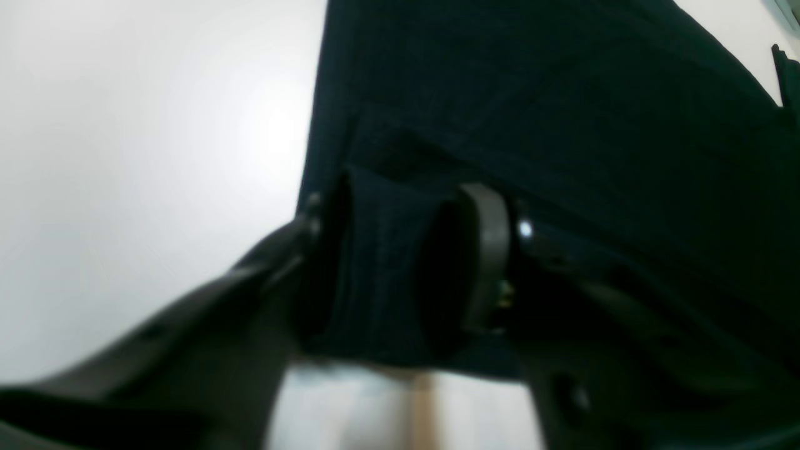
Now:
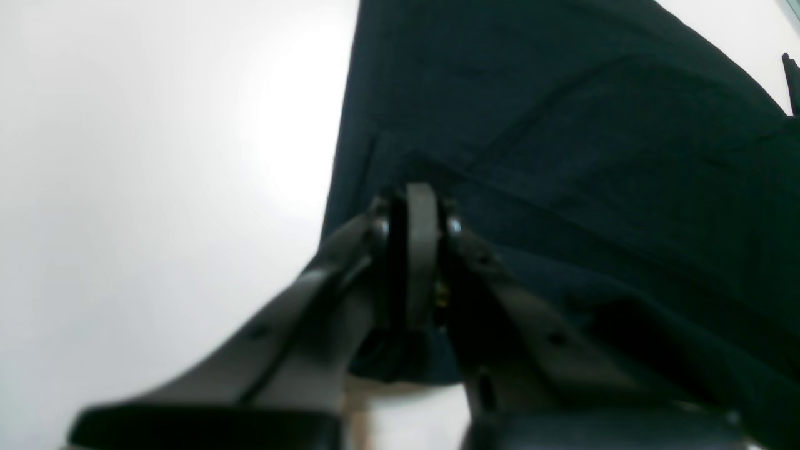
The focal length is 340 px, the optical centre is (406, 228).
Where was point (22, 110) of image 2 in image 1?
out of view
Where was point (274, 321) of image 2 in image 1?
on the gripper
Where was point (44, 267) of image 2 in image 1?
out of view
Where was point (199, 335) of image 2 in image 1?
out of view
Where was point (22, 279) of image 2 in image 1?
out of view
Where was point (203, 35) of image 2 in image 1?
out of view
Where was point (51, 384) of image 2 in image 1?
out of view
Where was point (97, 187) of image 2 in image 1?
out of view
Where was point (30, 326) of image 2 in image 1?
out of view
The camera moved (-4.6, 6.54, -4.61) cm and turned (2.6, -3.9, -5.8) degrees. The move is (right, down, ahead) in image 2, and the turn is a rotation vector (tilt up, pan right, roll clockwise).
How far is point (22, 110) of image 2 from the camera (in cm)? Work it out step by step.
Match in image 1: out of view, so can't triangulate
Depth by eye: about 12.4 cm
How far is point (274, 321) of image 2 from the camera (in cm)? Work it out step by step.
Match in image 1: it moves with the camera, so can't triangulate
Depth by eye: about 6.6 cm
